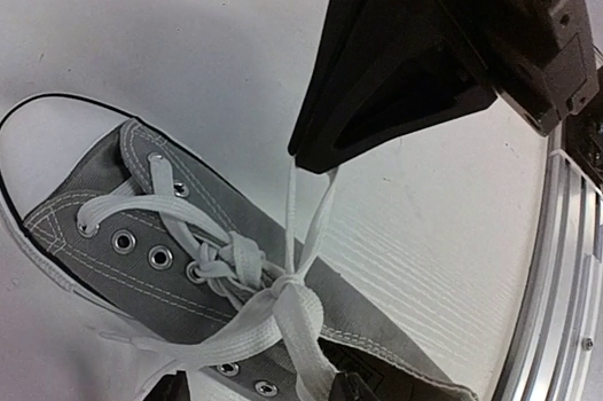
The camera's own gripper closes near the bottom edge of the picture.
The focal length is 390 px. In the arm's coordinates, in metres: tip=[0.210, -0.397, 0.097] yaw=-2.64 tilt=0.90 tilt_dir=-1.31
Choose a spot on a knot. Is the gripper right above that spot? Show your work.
Knot: at (292, 290)
Going straight down, the gripper lands at: (229, 378)
Error right in the image: about 0.011 m
Error up in the image: about 0.029 m
Image right, in the arm's axes = (cos(yaw), sin(yaw)) = (cos(-2.64), sin(-2.64)) = (-0.877, -0.481)
Image up, in the arm's axes = (-sin(yaw), cos(yaw)) = (0.481, -0.877)
Move = error right * image right + error up * image up = 0.011 * (-0.877, -0.481) + 0.029 * (0.481, -0.877) = (0.004, -0.031) m
Target = tip + move = (0.210, -0.397) + (0.004, -0.031) = (0.214, -0.428) m
Distance to move = sqrt(0.004^2 + (-0.031)^2) = 0.031 m
Lined up (within 0.02 m)? 0.031 >= 0.02, so no
